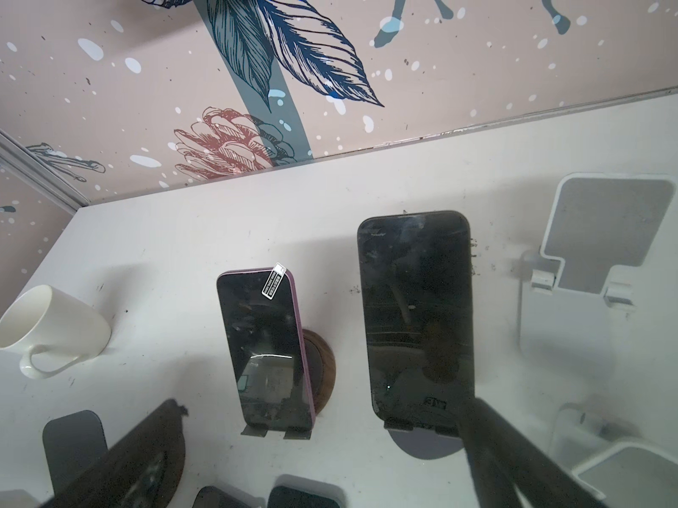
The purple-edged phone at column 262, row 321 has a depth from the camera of 24.6 centimeters.
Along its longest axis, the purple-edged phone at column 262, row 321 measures 14.5 centimeters.
